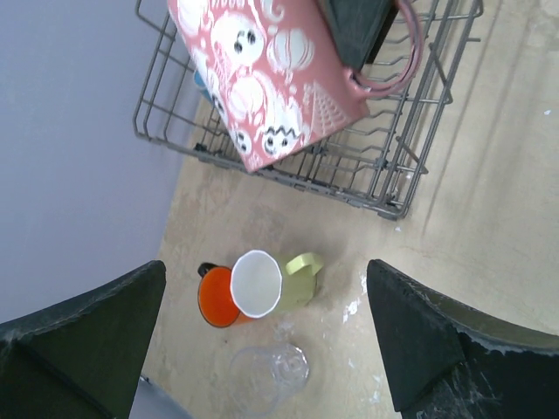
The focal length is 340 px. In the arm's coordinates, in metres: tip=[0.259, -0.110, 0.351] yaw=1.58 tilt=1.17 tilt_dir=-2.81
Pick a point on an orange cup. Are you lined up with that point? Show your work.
Orange cup: pixel (216, 298)
Spot straight below the gripper: (434, 284)
Gap right in the picture ≈ -0.297 m
Gap up in the picture ≈ -0.018 m
Picture right, in the arm's axes = (cos(yaw), sin(yaw)) = (cos(1.58), sin(1.58)) = (-0.009, 1.000)
Picture up, in the arm's axes = (-sin(yaw), cos(yaw)) = (-1.000, -0.009)
Move = gap right * picture right + gap up * picture up = -0.297 * (-0.009, 1.000) + (-0.018) * (-1.000, -0.009) = (0.021, -0.297) m
New position = tip + move = (0.259, -0.110) + (0.021, -0.297) = (0.280, -0.407) m
Distance to move = sqrt(0.021^2 + (-0.297)^2) = 0.298 m
Lined up (within 0.02 m)? 0.298 >= 0.02, so no
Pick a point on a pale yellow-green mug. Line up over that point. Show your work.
Pale yellow-green mug: pixel (293, 284)
Spot straight below the gripper: (434, 284)
Gap right in the picture ≈ -0.146 m
Gap up in the picture ≈ 0.000 m
Picture right, in the arm's axes = (cos(yaw), sin(yaw)) = (cos(1.58), sin(1.58)) = (-0.009, 1.000)
Picture up, in the arm's axes = (-sin(yaw), cos(yaw)) = (-1.000, -0.009)
Move = gap right * picture right + gap up * picture up = -0.146 * (-0.009, 1.000) + 0.000 * (-1.000, -0.009) = (0.001, -0.146) m
New position = tip + move = (0.259, -0.110) + (0.001, -0.146) = (0.260, -0.256) m
Distance to move = sqrt(0.001^2 + (-0.146)^2) = 0.146 m
Already lined up (within 0.02 m)? 0.146 >= 0.02, so no
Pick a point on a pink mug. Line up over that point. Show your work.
Pink mug: pixel (270, 78)
Spot straight below the gripper: (434, 284)
Gap right in the picture ≈ -0.001 m
Gap up in the picture ≈ 0.096 m
Picture right, in the arm's axes = (cos(yaw), sin(yaw)) = (cos(1.58), sin(1.58)) = (-0.009, 1.000)
Picture up, in the arm's axes = (-sin(yaw), cos(yaw)) = (-1.000, -0.009)
Move = gap right * picture right + gap up * picture up = -0.001 * (-0.009, 1.000) + 0.096 * (-1.000, -0.009) = (-0.096, -0.002) m
New position = tip + move = (0.259, -0.110) + (-0.096, -0.002) = (0.163, -0.112) m
Distance to move = sqrt((-0.096)^2 + (-0.002)^2) = 0.096 m
Already lined up (within 0.02 m)? 0.096 >= 0.02, so no
